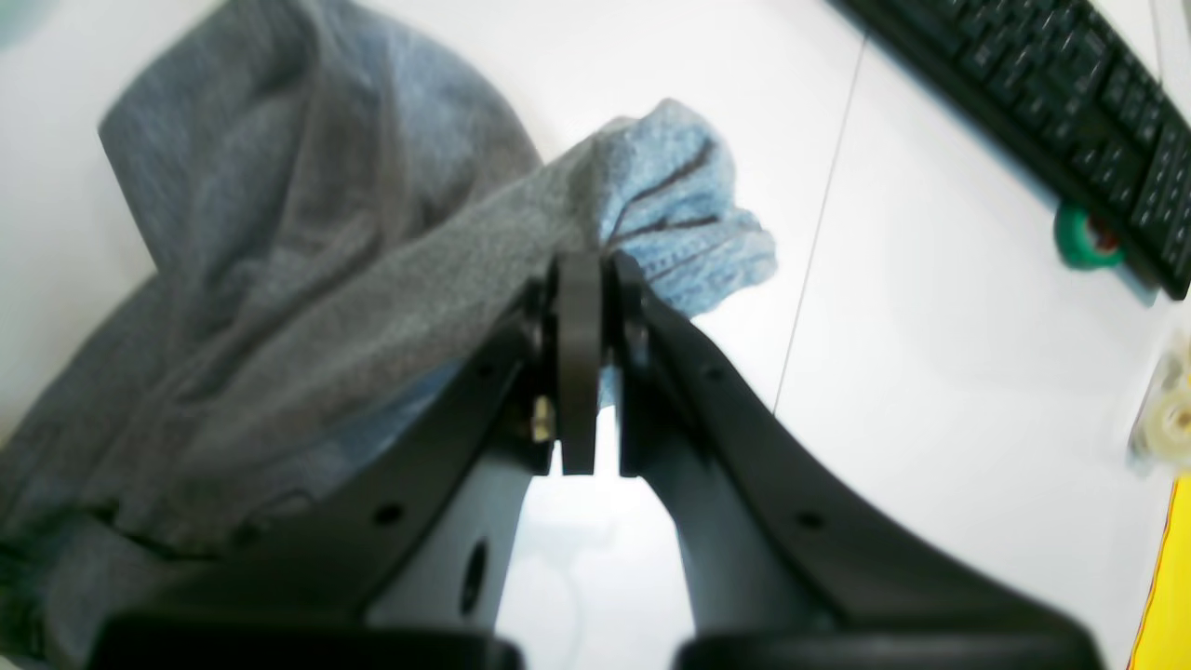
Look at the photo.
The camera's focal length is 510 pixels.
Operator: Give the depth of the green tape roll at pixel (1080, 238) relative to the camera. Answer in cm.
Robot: 33.7cm.
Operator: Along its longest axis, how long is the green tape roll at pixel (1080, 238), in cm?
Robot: 5.0cm.
